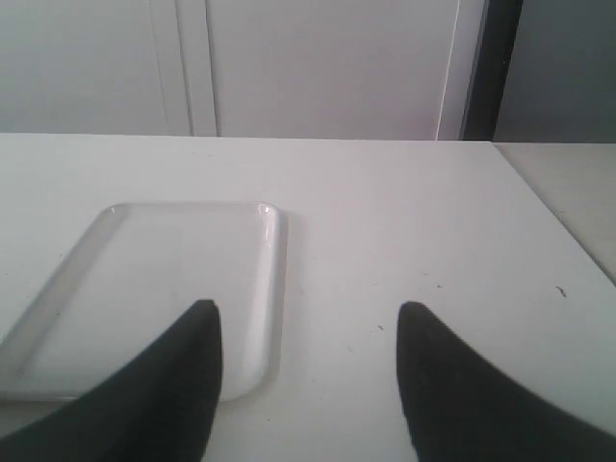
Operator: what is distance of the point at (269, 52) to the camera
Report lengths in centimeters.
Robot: Around 84.9cm
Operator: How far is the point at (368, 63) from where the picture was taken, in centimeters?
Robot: Around 86.9cm
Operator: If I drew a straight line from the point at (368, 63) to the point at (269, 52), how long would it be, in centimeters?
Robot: Around 17.9cm
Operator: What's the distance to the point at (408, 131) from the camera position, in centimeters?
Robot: Around 94.8cm
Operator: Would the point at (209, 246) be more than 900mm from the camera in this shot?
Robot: Nope
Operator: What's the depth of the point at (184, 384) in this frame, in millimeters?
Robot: Around 90mm
